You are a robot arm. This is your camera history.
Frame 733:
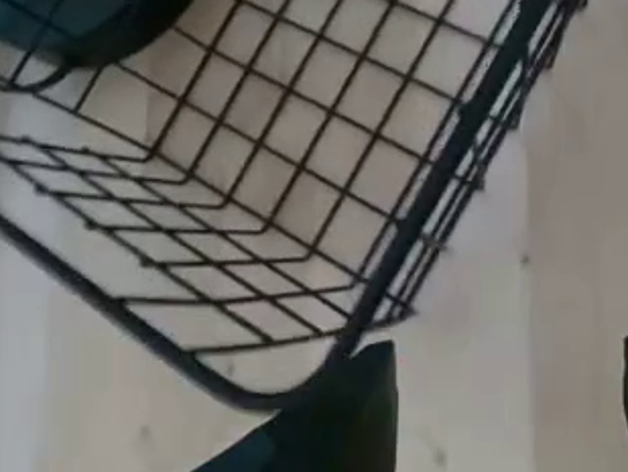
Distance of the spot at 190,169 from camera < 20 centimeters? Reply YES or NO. NO.
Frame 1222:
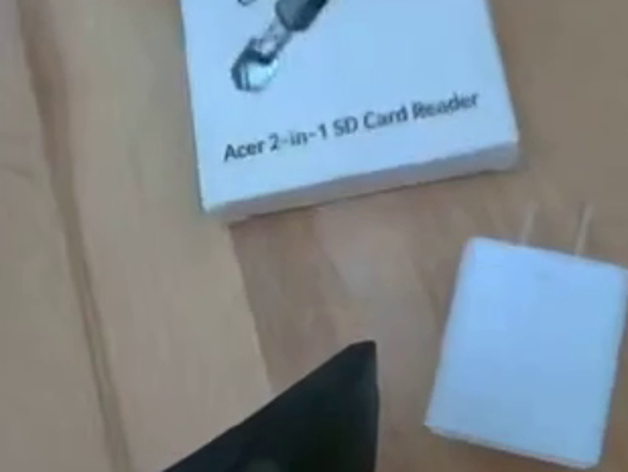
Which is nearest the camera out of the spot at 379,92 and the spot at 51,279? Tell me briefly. The spot at 379,92 is closer.
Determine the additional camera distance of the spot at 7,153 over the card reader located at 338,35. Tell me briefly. Just about 3.8 centimeters.
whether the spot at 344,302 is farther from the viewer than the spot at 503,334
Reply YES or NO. YES.
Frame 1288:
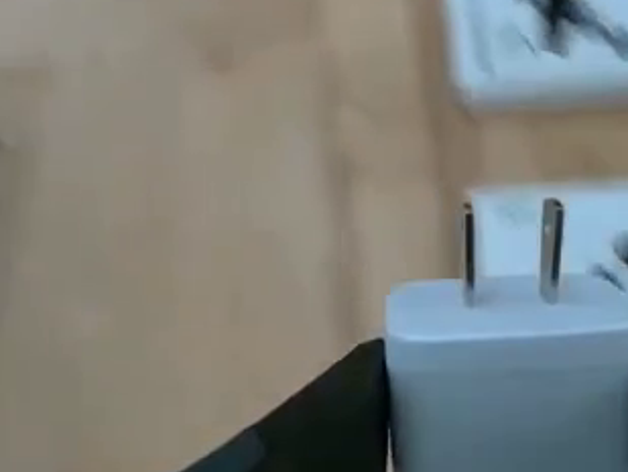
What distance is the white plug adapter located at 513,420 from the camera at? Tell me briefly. The camera is 9.0 centimeters from the white plug adapter located at 513,420.
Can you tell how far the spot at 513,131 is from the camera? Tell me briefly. The depth is 29.8 centimeters.
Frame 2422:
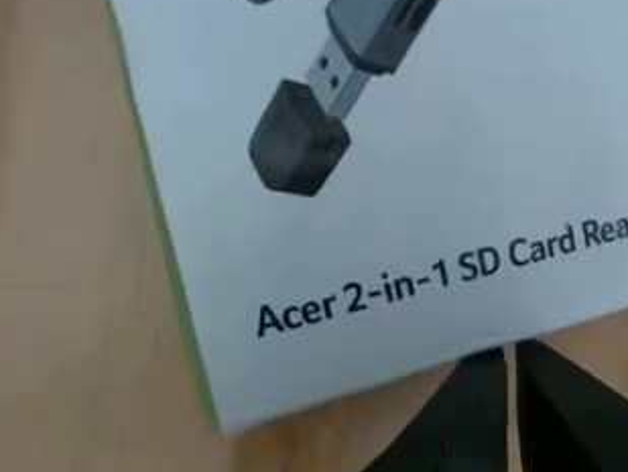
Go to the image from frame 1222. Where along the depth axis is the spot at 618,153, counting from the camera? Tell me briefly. 16.2 centimeters.
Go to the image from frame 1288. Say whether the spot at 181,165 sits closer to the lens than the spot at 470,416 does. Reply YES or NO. NO.
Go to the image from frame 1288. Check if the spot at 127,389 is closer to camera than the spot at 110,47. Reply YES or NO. YES.
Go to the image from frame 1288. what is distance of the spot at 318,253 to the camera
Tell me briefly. Its depth is about 28.6 centimeters.
